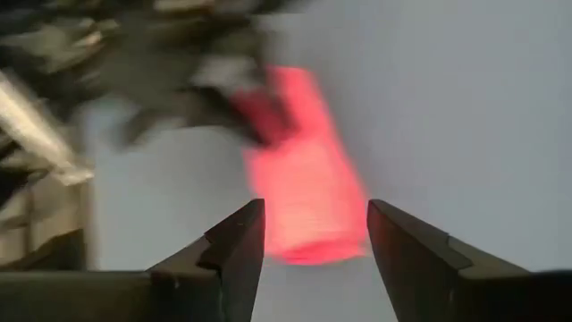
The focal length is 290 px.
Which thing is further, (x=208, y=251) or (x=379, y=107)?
(x=379, y=107)

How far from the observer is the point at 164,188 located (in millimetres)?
302

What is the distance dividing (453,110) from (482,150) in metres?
0.04

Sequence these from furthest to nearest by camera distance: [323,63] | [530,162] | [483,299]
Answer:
1. [323,63]
2. [530,162]
3. [483,299]

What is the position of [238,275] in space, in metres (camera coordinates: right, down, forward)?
(-0.011, 0.027, 0.069)

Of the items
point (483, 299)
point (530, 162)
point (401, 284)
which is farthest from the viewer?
point (530, 162)

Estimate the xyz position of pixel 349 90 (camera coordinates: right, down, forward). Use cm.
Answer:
(5.8, -6.4, 25.9)

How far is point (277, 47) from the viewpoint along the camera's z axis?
0.30m

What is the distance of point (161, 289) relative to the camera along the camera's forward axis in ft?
0.12

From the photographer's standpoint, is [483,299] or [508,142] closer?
[483,299]

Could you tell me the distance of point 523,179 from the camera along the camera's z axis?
7.60 inches

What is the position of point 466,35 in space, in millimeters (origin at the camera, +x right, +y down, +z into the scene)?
(149, -104, 236)

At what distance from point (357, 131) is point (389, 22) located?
0.11 m

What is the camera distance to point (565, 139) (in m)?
0.19

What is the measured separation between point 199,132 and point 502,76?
270 mm

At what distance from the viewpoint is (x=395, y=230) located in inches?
3.26

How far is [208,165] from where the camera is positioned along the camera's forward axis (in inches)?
11.39

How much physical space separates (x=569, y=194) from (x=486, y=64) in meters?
0.11

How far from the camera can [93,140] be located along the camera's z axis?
361 millimetres

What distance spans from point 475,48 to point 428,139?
0.276 feet

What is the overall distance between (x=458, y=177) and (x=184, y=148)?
0.25m

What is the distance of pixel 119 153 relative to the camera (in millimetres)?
340

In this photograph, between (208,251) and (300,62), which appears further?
(300,62)
